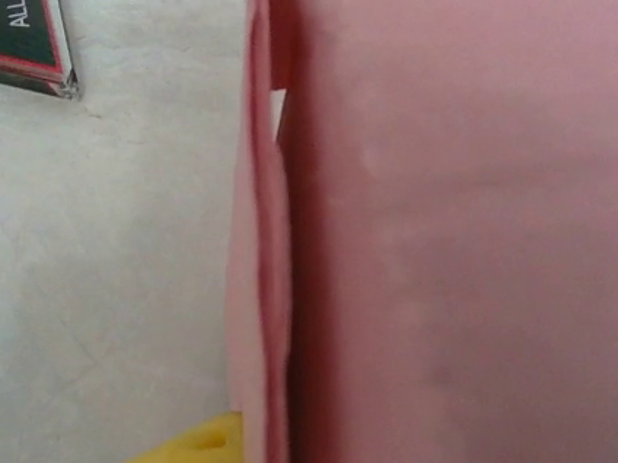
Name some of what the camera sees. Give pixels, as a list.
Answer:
- paper box [489, 246]

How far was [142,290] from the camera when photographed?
0.143 meters

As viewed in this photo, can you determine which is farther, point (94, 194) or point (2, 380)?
point (94, 194)

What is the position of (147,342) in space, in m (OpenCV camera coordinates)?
(-0.040, 0.028, 0.139)

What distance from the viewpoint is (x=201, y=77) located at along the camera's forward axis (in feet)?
0.564

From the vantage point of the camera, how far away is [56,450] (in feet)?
0.413

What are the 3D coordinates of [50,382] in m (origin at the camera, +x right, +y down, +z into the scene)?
(-0.062, 0.036, 0.131)

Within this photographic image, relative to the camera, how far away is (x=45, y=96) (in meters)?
0.161

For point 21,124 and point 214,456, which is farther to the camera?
point 21,124

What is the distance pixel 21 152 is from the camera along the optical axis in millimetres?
153

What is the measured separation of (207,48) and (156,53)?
16mm

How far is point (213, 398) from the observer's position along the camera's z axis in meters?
0.135

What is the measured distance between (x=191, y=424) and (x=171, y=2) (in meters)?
0.131

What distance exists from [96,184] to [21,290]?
3.5 centimetres

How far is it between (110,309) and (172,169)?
4.3cm

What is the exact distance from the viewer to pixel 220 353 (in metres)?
0.140

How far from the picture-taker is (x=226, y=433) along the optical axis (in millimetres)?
83
